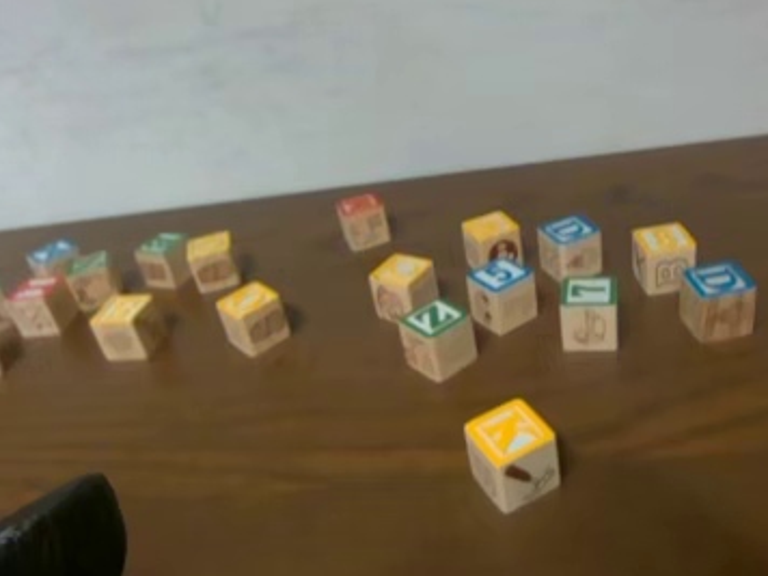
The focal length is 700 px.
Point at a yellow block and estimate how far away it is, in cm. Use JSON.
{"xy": [505, 430], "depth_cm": 30.7}
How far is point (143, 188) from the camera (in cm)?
64.4
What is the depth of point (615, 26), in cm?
56.6
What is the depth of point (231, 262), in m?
0.50
